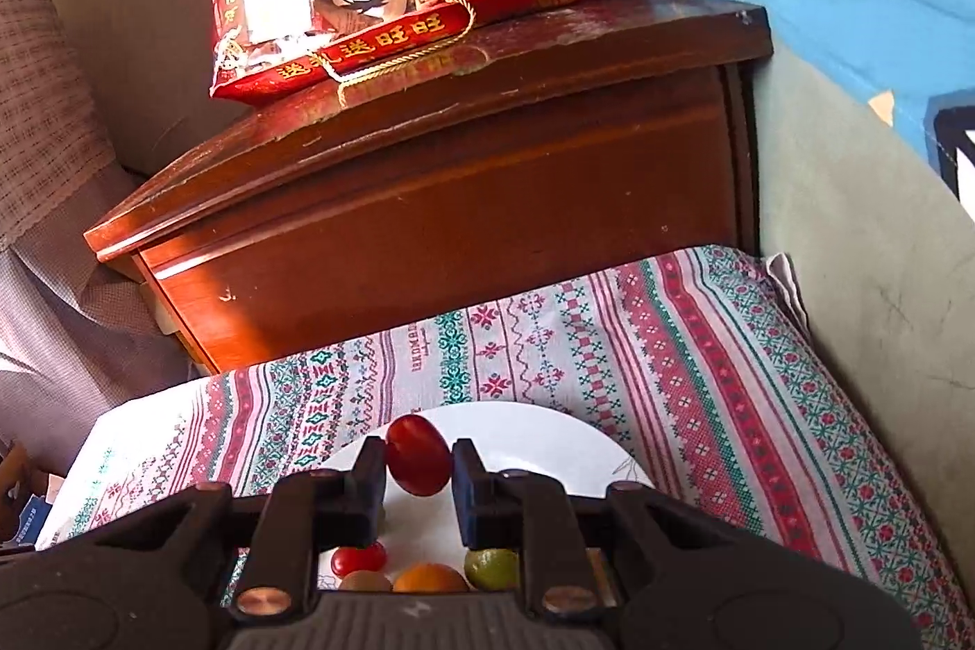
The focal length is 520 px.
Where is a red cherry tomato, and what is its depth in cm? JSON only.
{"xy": [418, 454], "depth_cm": 13.4}
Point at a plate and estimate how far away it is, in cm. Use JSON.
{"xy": [548, 437], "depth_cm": 24.6}
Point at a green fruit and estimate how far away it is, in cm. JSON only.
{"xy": [490, 565], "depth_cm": 18.9}
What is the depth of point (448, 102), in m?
0.260
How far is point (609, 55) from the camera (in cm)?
23.2
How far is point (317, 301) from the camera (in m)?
0.373
